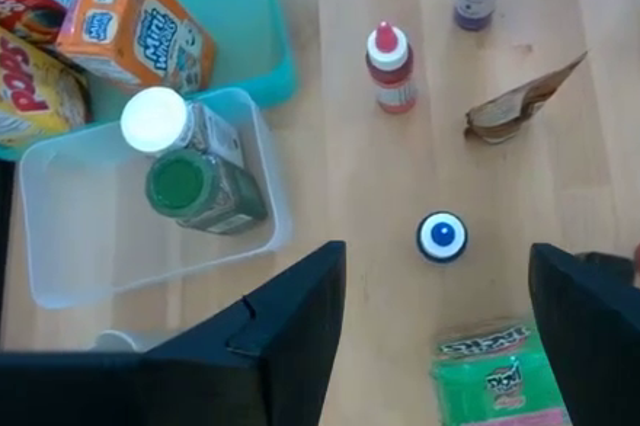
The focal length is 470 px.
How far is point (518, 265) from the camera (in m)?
0.38
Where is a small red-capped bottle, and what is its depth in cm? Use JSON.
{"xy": [390, 54], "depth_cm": 31.8}
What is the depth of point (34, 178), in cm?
36.6
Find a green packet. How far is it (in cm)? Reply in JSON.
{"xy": [499, 399], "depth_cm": 24.4}
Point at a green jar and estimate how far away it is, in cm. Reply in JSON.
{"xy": [202, 191], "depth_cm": 29.5}
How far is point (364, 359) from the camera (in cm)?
37.2
